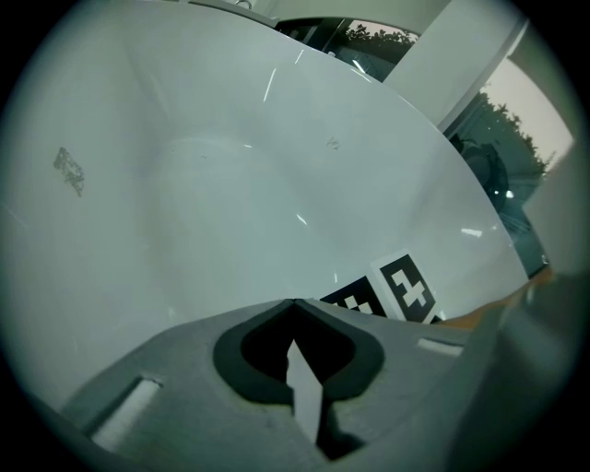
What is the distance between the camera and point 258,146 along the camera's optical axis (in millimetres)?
498

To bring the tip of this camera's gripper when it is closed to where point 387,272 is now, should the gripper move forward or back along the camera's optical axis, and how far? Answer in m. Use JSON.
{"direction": "back", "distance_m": 0.023}

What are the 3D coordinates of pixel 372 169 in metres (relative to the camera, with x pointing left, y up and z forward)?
(-0.187, 0.157, 0.292)

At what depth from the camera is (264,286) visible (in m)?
0.311

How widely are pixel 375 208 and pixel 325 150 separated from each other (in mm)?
214

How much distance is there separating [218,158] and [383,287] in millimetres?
568

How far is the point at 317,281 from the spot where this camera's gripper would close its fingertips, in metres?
0.254

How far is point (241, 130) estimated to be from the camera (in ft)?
1.587

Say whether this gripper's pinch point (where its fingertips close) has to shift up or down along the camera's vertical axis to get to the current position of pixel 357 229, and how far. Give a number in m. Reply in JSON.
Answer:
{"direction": "up", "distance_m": 0.067}

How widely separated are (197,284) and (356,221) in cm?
40.8

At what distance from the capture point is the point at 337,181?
1.169 ft

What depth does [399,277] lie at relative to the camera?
0.285 ft

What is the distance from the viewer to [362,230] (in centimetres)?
33.6

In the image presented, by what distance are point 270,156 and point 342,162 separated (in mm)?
287

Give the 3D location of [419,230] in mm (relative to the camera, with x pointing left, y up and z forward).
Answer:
(-275, 10, 246)

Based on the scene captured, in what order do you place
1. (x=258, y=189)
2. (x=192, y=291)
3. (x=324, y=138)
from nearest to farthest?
(x=192, y=291) → (x=324, y=138) → (x=258, y=189)

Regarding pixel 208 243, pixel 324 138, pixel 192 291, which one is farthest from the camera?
pixel 324 138

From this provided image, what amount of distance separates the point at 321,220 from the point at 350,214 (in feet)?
0.282

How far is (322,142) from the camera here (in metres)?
0.358

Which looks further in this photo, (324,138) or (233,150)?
(233,150)

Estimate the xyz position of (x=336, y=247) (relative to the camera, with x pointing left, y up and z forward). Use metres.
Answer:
(-0.116, -0.036, 0.374)

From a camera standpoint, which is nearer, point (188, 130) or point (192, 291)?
point (192, 291)

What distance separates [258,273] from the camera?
0.319 meters

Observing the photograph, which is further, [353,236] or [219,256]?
[353,236]

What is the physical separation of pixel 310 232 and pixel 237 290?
244mm

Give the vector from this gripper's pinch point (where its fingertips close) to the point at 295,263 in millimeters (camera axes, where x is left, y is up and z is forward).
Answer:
(7, -22, 250)

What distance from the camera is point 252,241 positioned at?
34.6 cm
